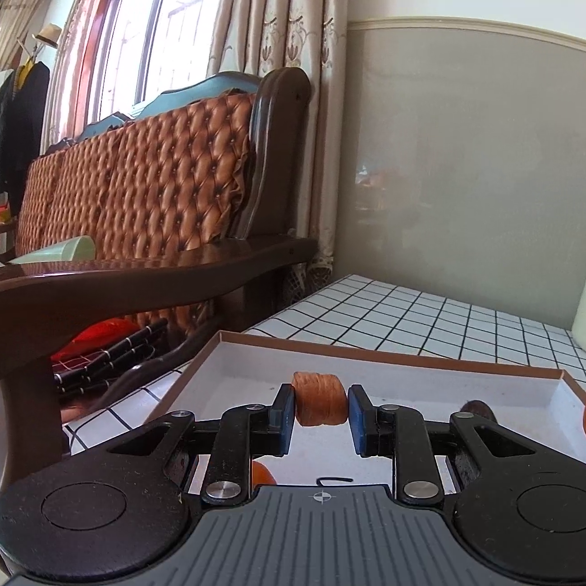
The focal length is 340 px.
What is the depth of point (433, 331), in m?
0.43
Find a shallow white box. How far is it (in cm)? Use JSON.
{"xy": [413, 368], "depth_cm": 26.9}
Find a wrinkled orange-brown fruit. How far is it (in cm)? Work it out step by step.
Location: (320, 403)
Edge pixels: (318, 373), (321, 425)
Apparent size = √((321 − 318)² + (425 − 373)²) = 52 px
True size ≈ 2.2 cm
Distance = focal length × true size ÷ apparent size = 340 × 2.2 ÷ 52 = 14.4 cm
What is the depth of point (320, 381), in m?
0.14
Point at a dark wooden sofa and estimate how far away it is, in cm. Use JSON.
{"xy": [142, 190], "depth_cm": 61.8}
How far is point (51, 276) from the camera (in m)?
0.21
